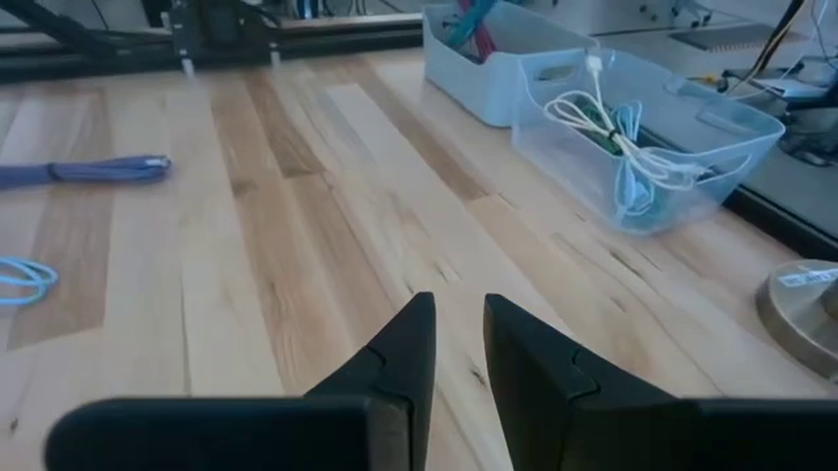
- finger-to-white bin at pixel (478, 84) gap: 405mm
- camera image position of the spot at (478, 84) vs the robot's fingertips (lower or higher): higher
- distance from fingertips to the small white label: 317mm
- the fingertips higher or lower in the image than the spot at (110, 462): higher
